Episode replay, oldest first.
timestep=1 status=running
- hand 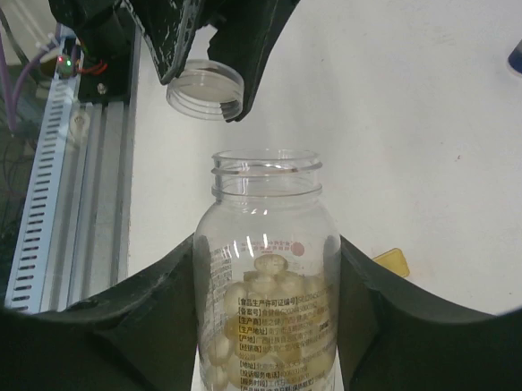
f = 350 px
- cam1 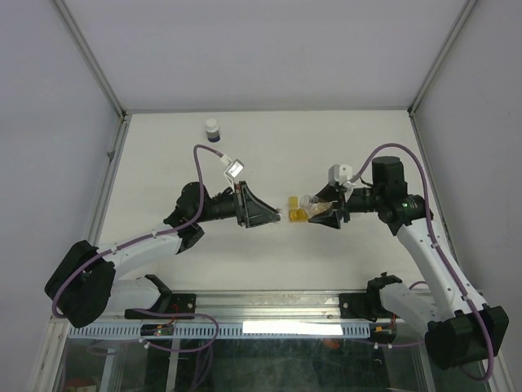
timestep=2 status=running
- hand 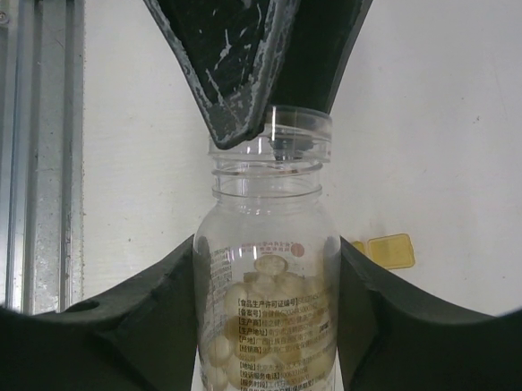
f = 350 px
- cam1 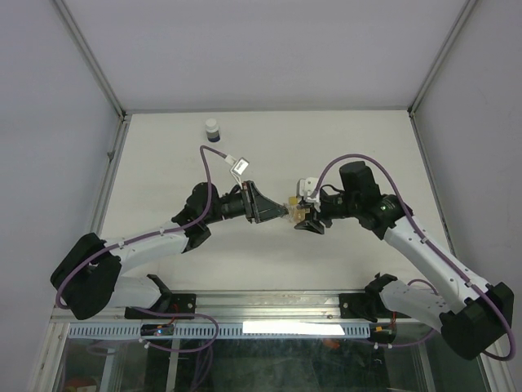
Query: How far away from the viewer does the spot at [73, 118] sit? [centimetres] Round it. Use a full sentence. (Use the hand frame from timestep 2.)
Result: The range from the camera to the spot at [73, 118] is 34 cm.
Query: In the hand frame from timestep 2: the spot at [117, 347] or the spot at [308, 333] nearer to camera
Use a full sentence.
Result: Of the spot at [308, 333] and the spot at [117, 347], the one nearer the lens is the spot at [117, 347].
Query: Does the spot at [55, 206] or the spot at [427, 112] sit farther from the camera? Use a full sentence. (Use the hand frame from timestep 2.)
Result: Comparing how far the spot at [55, 206] and the spot at [427, 112] are from the camera, the farther is the spot at [427, 112].
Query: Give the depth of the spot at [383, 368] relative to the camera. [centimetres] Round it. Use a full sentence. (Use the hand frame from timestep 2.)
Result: From where the picture was taken, the spot at [383, 368] is about 7 cm away.
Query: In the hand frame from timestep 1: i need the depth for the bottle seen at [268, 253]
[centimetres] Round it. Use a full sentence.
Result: The distance between the camera and the bottle seen at [268, 253] comes out to 10 cm.
